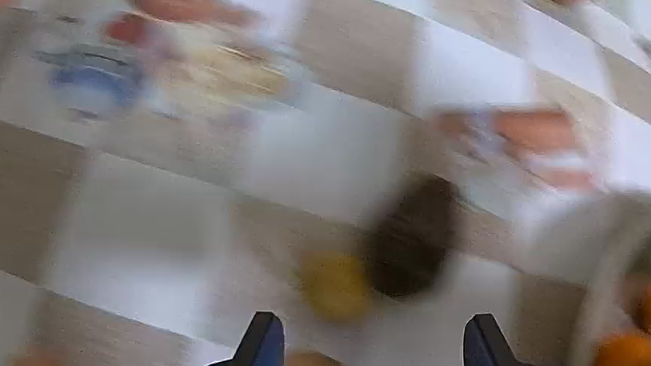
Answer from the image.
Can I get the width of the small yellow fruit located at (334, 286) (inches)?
Around 1 inch across.
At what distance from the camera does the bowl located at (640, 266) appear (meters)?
0.23 meters.
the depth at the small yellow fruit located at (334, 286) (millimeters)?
Maybe 160 millimeters.
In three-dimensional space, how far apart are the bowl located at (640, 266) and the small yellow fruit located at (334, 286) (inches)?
That's roughly 7 inches.
